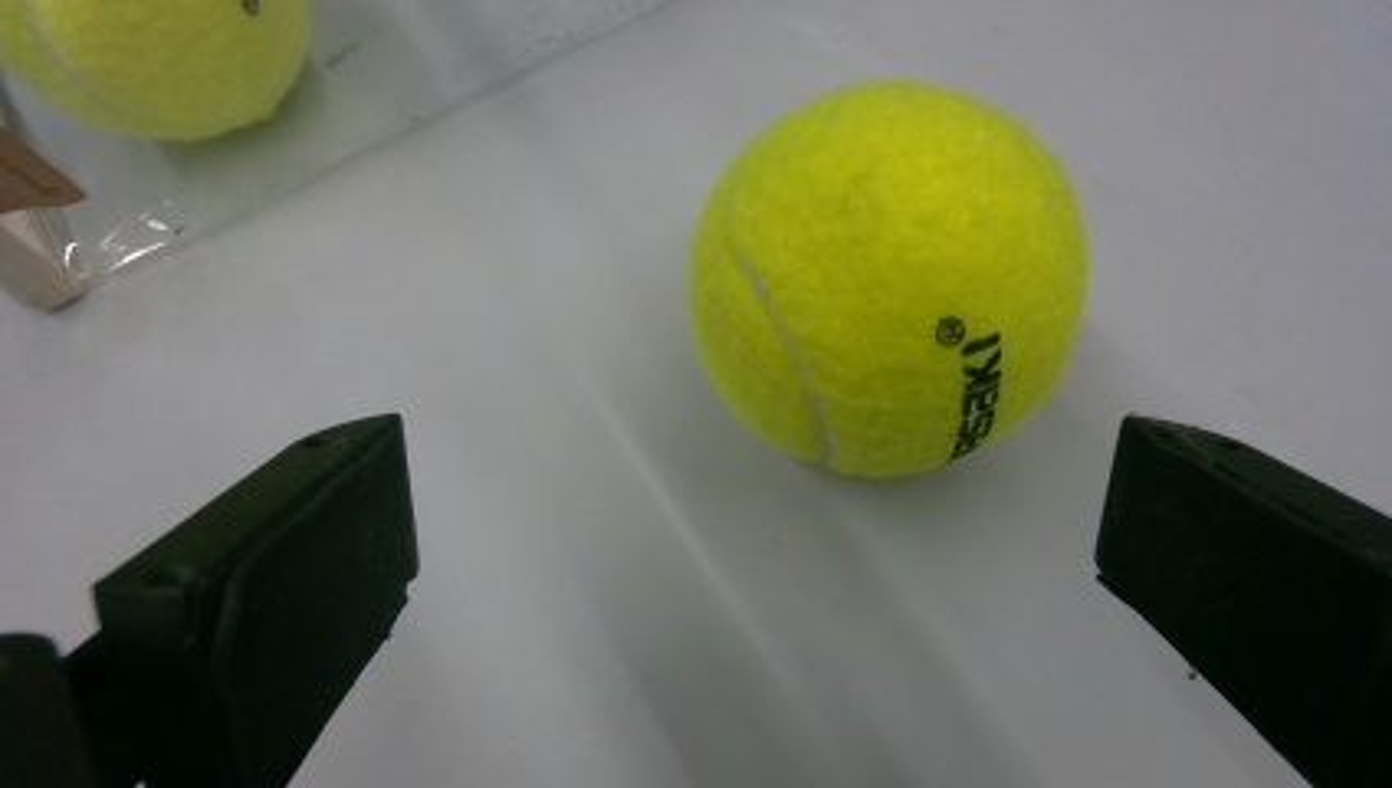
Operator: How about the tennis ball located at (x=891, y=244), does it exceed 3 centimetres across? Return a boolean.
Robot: True
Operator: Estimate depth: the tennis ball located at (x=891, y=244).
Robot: Approx. 9.4 centimetres.
